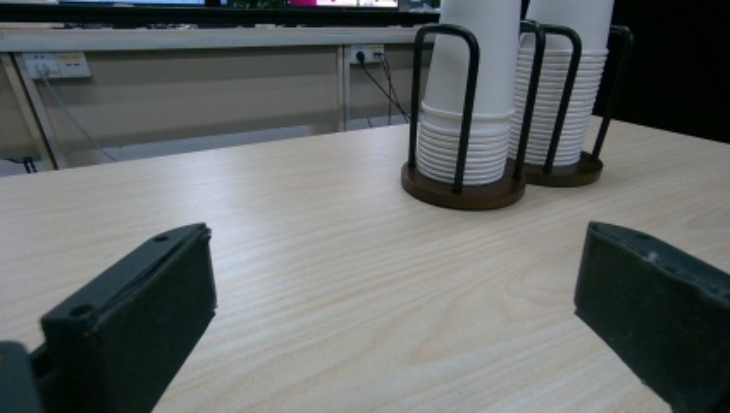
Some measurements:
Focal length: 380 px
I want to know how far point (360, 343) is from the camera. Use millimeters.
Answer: About 169 millimeters
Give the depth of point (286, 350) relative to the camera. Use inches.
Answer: About 6 inches
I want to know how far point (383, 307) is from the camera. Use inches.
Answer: About 7 inches
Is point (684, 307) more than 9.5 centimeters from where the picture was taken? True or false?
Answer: False
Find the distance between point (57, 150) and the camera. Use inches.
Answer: About 52 inches
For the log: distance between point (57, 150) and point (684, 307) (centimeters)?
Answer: About 171 centimeters
